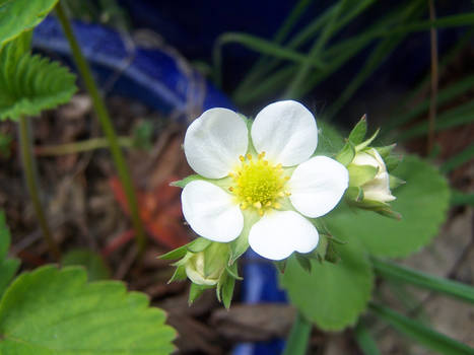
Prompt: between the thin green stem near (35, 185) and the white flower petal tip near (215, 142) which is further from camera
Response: thin green stem

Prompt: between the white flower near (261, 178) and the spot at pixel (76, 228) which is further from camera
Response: spot at pixel (76, 228)

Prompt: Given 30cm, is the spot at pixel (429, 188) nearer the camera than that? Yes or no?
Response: Yes.

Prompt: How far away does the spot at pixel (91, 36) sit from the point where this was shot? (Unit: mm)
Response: 173

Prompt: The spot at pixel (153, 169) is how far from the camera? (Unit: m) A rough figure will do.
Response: 0.18

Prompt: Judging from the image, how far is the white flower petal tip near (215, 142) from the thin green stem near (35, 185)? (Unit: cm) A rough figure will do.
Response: 6

